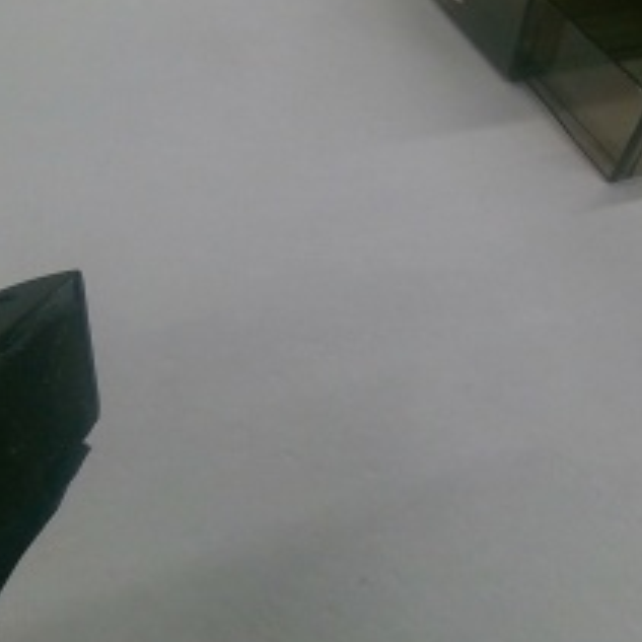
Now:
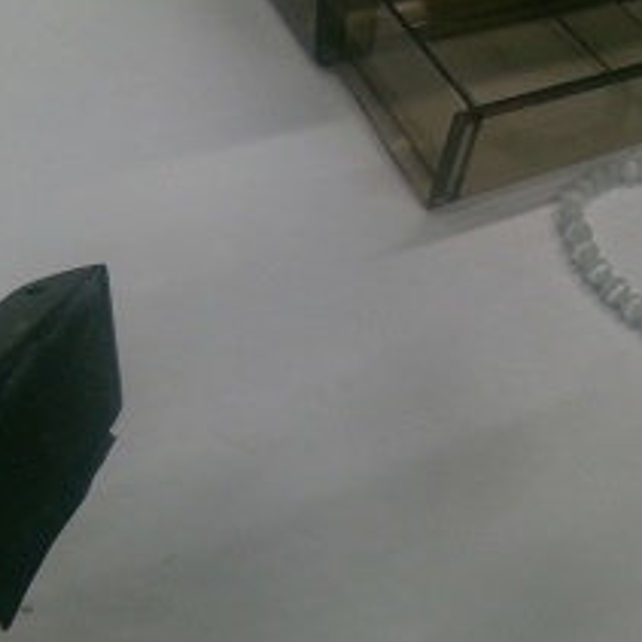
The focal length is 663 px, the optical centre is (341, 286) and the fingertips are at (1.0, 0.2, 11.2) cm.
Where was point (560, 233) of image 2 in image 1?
out of view
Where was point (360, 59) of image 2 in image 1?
[543, 76]
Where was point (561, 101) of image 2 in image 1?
out of view
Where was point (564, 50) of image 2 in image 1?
out of view
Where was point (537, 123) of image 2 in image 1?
out of view
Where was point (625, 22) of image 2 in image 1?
out of view
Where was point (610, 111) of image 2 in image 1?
out of view
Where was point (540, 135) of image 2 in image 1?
out of view
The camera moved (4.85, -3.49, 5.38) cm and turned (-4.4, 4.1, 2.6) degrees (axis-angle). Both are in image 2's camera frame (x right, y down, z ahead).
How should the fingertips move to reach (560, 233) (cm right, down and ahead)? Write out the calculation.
In image 1: out of view, so can't triangulate
Depth ~ 16.2 cm
Right of the camera = (x - centre x) * depth / focal length = (560 - 341) * 16.2 / 663 = 5.4 cm
Down from the camera = (y - centre y) * depth / focal length = (233 - 286) * 16.2 / 663 = -1.3 cm
Offset = (right, down, depth) - fingertips = (5.4, -1.3, 16.2) - (1.0, 0.2, 11.2) = (4.4, -1.5, 5.0) cm
Between the fingers? no
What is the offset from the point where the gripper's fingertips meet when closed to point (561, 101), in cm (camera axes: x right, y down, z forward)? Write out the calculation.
In image 1: out of view, so can't triangulate
Depth ~ 14.8 cm
Right of the camera = (x - centre x) * depth / focal length = (561 - 341) * 14.8 / 663 = 4.9 cm
Down from the camera = (y - centre y) * depth / focal length = (101 - 286) * 14.8 / 663 = -4.1 cm
Offset = (right, down, depth) - fingertips = (4.9, -4.1, 14.8) - (1.0, 0.2, 11.2) = (3.9, -4.3, 3.6) cm
Between the fingers? no
